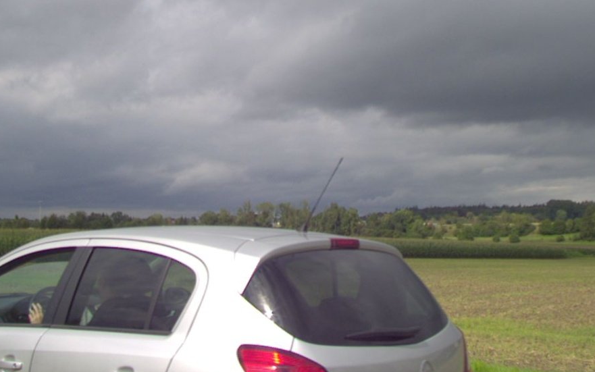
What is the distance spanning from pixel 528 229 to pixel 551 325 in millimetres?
20398

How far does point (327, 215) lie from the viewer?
2.54m

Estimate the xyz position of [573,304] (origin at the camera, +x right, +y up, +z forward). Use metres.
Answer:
(11.73, -4.99, 29.70)

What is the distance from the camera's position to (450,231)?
2159 millimetres

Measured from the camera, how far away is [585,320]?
23.1 metres

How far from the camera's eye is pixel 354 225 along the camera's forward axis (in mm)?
2668

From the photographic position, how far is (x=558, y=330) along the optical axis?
787 inches

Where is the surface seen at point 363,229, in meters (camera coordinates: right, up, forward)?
(0.22, -0.15, 2.30)

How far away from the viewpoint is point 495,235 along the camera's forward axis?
6.66 ft

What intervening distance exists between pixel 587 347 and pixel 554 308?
40.9 feet

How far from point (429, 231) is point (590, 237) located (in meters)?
0.45

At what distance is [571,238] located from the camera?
1.98 m

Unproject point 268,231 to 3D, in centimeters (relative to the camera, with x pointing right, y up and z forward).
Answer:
(-11, -17, 253)

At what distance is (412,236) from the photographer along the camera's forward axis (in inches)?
85.8

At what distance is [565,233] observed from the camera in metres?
2.02
